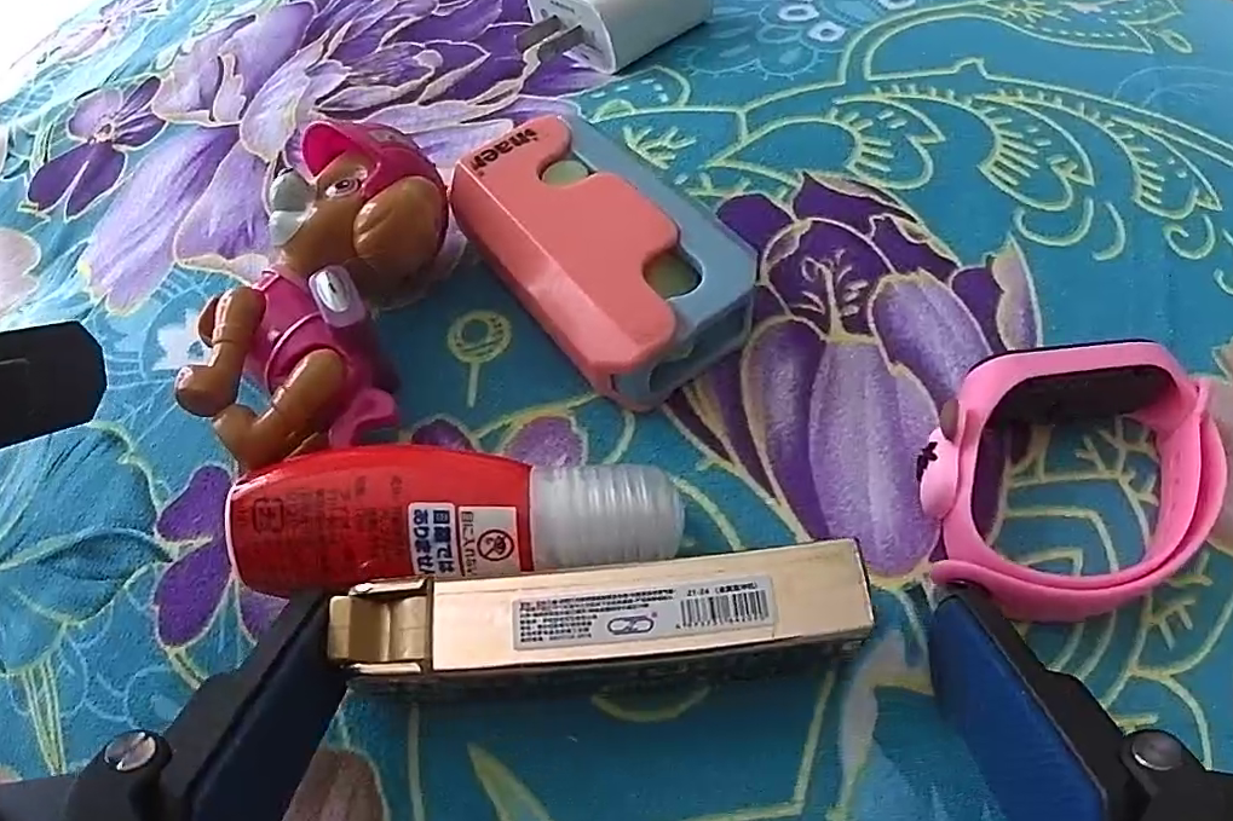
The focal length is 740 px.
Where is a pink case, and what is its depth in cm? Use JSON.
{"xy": [603, 273], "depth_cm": 13.6}
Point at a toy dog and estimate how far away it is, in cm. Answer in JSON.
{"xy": [330, 285], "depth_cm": 12.8}
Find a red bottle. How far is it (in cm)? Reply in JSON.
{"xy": [397, 527], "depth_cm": 10.9}
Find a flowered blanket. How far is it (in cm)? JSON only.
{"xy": [881, 68], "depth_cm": 19.2}
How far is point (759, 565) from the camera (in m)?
0.10
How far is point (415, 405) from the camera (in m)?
0.14
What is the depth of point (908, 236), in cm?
16.0
